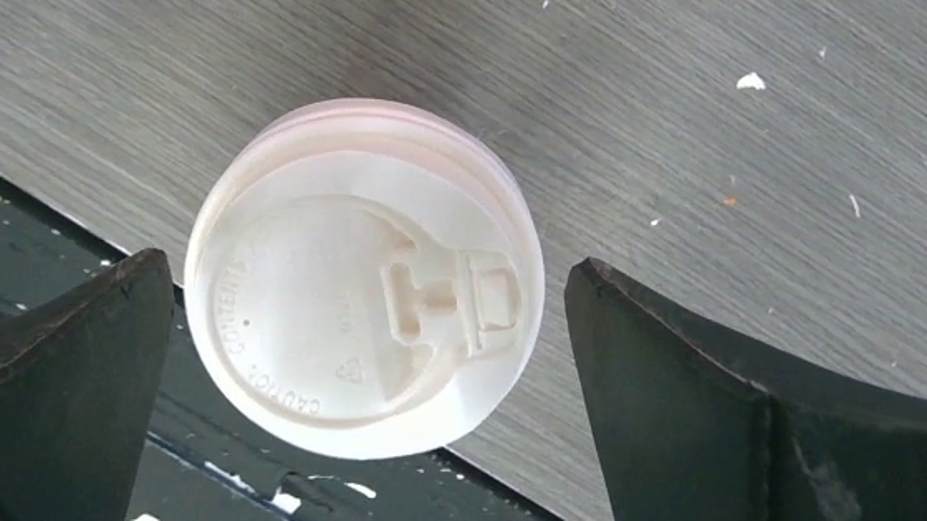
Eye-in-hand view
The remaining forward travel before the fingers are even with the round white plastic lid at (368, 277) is 0.5 cm.
